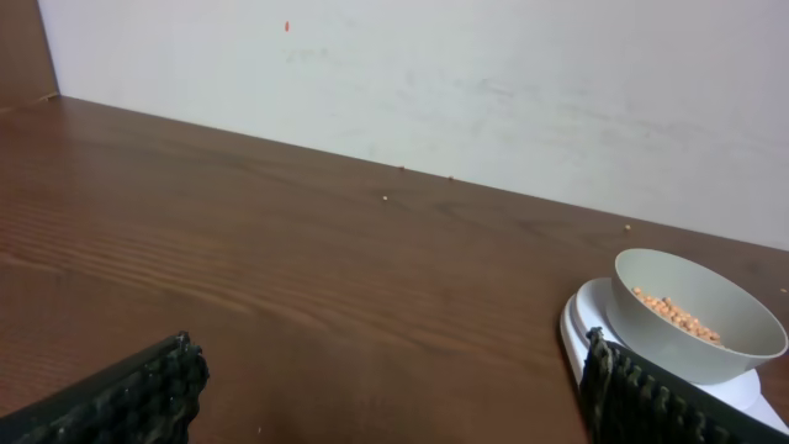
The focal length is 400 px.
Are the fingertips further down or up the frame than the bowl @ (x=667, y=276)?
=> down
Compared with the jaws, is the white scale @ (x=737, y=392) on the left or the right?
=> right
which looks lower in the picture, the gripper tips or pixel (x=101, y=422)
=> pixel (x=101, y=422)
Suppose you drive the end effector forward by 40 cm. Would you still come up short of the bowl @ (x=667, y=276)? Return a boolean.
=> false
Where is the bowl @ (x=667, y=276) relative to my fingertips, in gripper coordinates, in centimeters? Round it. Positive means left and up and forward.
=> [-24, -13, 23]
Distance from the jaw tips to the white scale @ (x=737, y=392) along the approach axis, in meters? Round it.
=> 0.14
